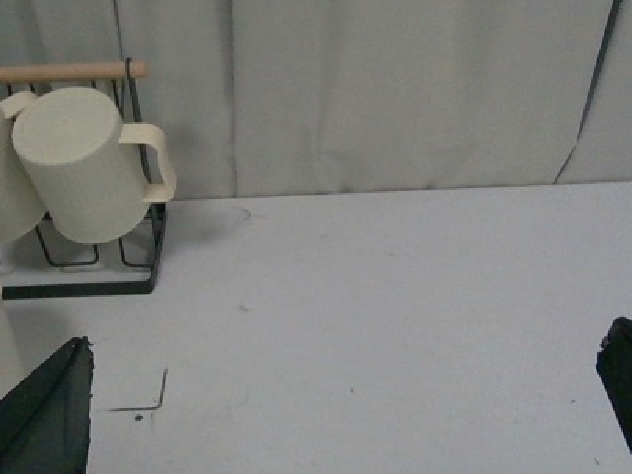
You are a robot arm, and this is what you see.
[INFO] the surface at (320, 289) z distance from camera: 53.0 cm.
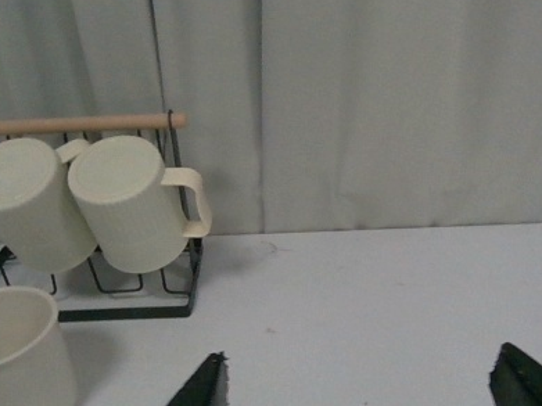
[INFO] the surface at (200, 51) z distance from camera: 52.2 cm.
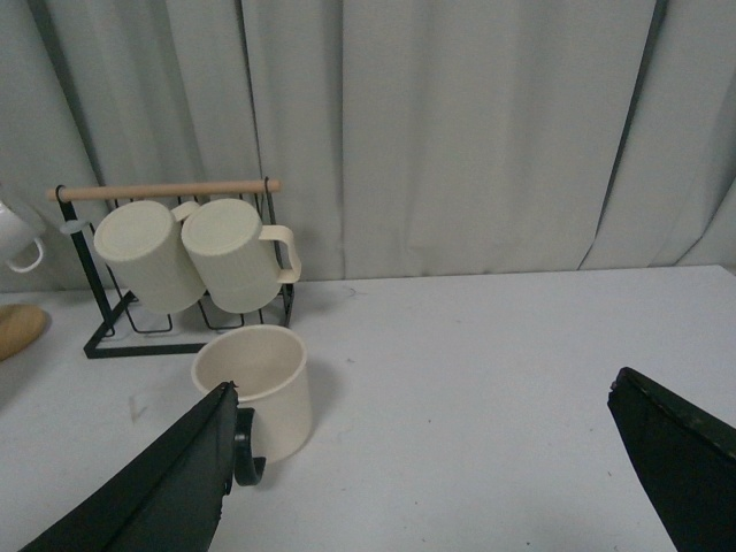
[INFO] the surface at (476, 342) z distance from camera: 53.2 cm.
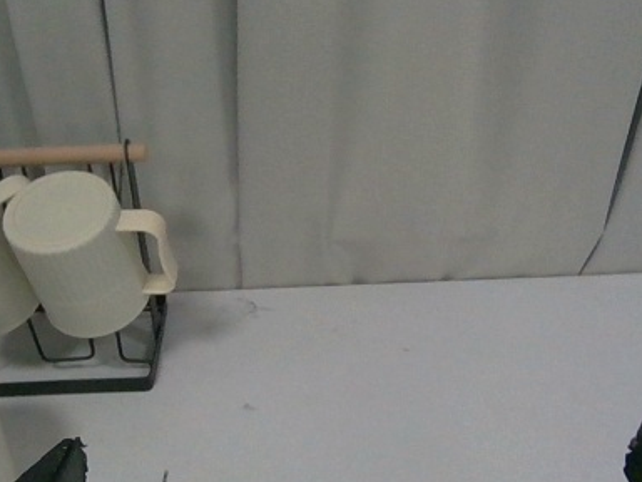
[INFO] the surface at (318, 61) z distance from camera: 52.2 cm.
